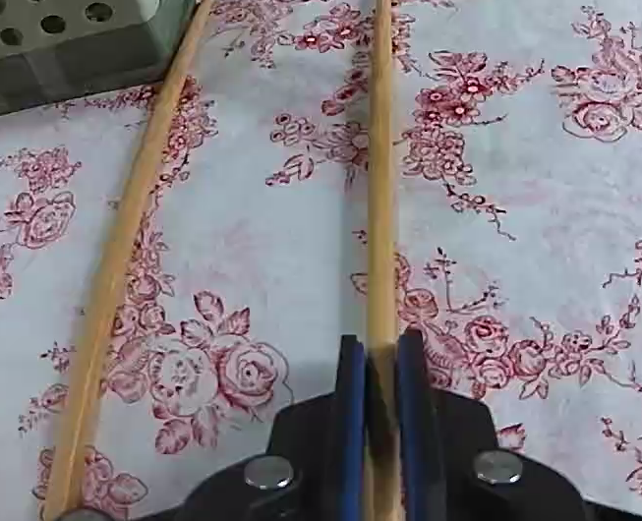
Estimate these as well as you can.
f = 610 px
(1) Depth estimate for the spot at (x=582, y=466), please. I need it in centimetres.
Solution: 11.2 cm
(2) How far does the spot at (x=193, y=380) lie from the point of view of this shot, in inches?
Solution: 5.4 in
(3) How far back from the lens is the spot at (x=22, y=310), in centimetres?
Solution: 15.5 cm
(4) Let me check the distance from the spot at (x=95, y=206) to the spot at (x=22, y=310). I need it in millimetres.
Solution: 38 mm
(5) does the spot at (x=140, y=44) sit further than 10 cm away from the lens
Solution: yes
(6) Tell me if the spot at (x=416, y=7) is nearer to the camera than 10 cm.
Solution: no
